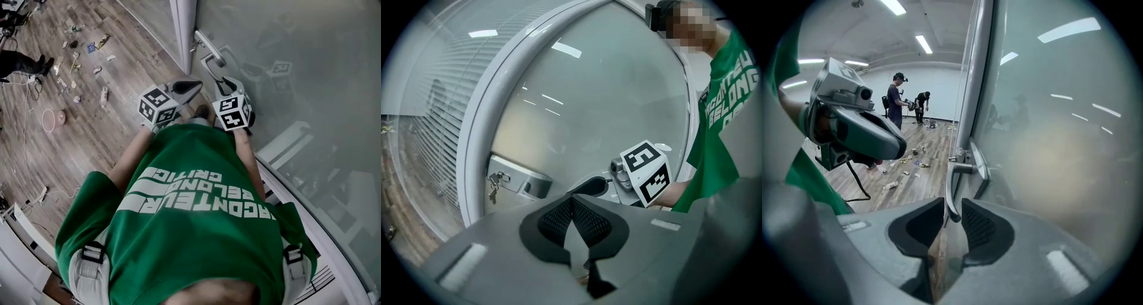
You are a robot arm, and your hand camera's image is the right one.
measured depth of the lever handle near [949, 185] = 0.14 metres
depth to the surface at [943, 177] = 1.46 metres
the surface at [910, 200] vs the surface at [920, 163] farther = the surface at [920, 163]
Euclidean the surface at [936, 160]–the lever handle near [949, 185] = 1.71 metres
the surface at [947, 150] distance from lens = 2.19 metres
straight-line distance the surface at [911, 123] to the surface at [891, 187] = 3.26 metres
camera-nearest of the surface at [891, 187] and the surface at [936, 160] = the surface at [891, 187]
